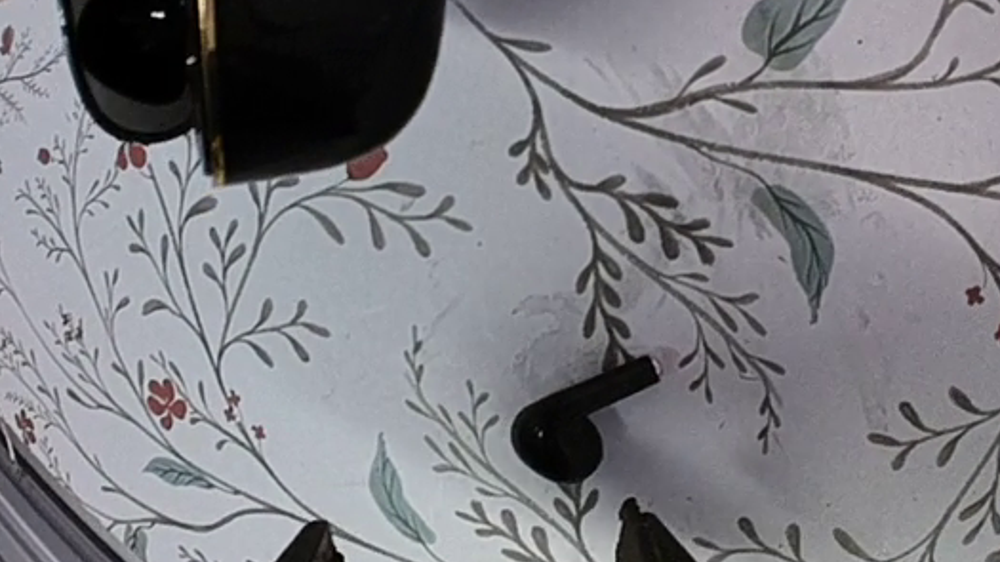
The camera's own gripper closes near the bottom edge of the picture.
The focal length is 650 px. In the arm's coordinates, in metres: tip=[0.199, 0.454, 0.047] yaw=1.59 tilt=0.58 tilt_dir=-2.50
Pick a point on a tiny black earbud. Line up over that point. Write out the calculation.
Tiny black earbud: pixel (555, 439)
Going straight down, the gripper lands at: (532, 482)
Error right in the image: about 0.004 m
Error up in the image: about 0.009 m
Image right, in the arm's axes = (cos(yaw), sin(yaw)) = (cos(1.59), sin(1.59)) = (-0.019, 1.000)
Image up, in the arm's axes = (-sin(yaw), cos(yaw)) = (-1.000, -0.019)
Move = error right * image right + error up * image up = 0.004 * (-0.019, 1.000) + 0.009 * (-1.000, -0.019) = (-0.009, 0.004) m
Goal = tip + move = (0.199, 0.454) + (-0.009, 0.004) = (0.190, 0.458) m
Distance to move = sqrt((-0.009)^2 + 0.004^2) = 0.010 m
Already lined up (within 0.02 m)? 0.010 < 0.02, so yes
